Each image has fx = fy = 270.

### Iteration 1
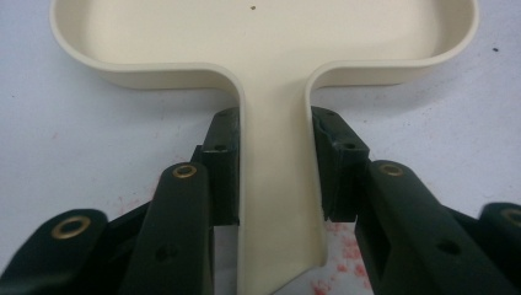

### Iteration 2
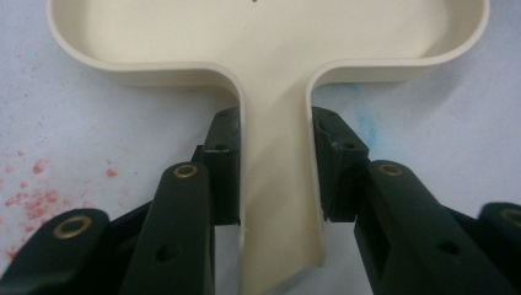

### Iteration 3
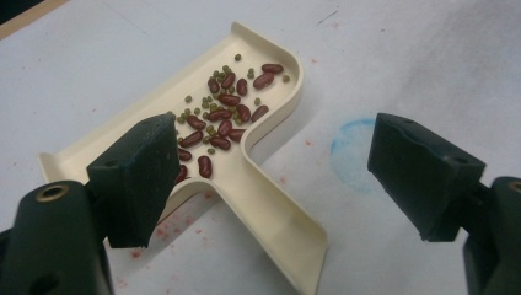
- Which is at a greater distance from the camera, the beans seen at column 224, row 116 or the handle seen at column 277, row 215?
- the beans
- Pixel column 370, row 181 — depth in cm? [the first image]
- approximately 6.6 cm
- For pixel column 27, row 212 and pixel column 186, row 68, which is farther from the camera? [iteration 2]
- pixel column 27, row 212
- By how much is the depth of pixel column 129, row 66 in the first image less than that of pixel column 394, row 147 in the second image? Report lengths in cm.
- 3.1 cm
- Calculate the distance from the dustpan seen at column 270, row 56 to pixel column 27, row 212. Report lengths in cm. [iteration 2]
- approximately 12.3 cm
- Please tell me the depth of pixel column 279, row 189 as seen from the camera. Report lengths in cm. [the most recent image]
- approximately 14.6 cm
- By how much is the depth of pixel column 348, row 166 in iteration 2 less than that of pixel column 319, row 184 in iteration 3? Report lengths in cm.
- 7.9 cm
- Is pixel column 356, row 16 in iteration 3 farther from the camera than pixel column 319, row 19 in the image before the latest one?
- yes
